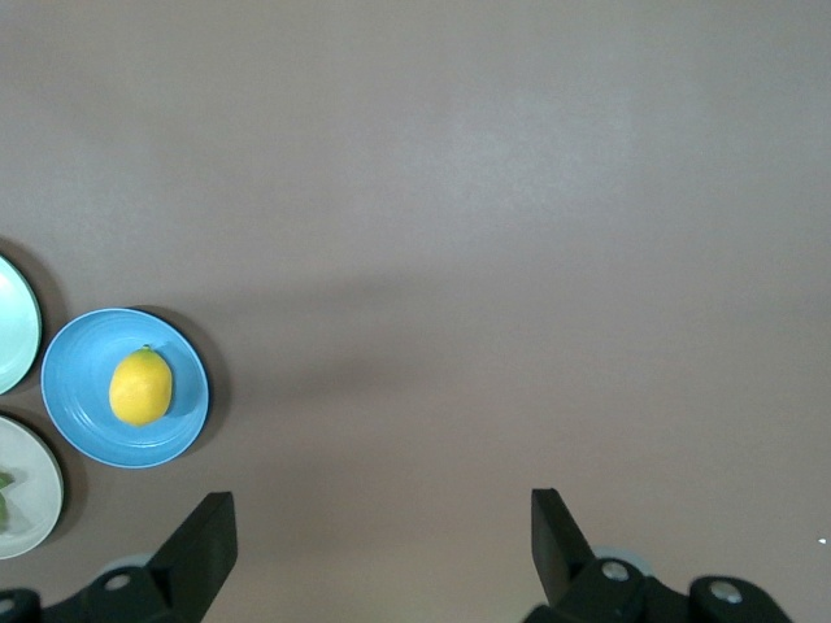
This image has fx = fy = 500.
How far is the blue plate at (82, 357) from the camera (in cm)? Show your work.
Actual span ≈ 19.7 cm
Edges: (42, 388), (208, 388)
Span in pixels = 208 - 42 = 166 px
Distance from the camera = focal length · actual span / span in pixels = 500 · 19.7 / 166 = 59.3 cm
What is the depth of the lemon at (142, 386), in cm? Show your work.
Actual span ≈ 7.9 cm
Edges: (115, 415), (166, 363)
Span in pixels = √((166 - 115)² + (415 - 363)²) = 73 px
Distance from the camera = focal length · actual span / span in pixels = 500 · 7.9 / 73 = 54.1 cm
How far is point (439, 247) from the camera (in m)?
0.574
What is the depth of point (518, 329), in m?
0.590
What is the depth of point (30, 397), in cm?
62.2
